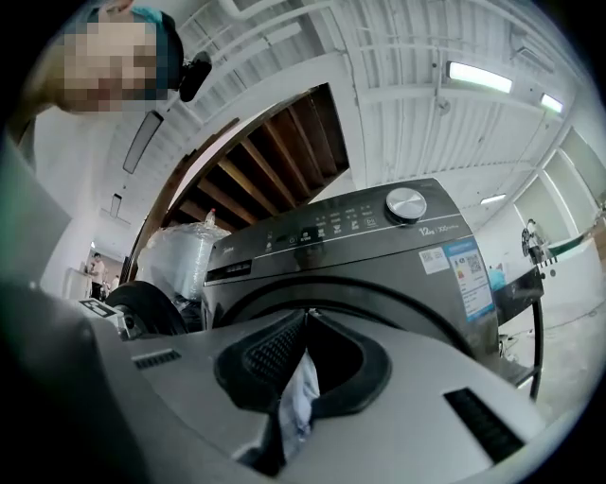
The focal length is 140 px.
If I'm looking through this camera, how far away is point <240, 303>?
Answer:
about 9.6 in
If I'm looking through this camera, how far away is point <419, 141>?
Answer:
about 62.1 in
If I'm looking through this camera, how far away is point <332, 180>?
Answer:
about 79.0 in
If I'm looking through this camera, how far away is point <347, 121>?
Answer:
about 49.9 in
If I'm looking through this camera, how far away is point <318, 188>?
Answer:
about 80.1 in
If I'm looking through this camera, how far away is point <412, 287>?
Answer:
about 5.9 in
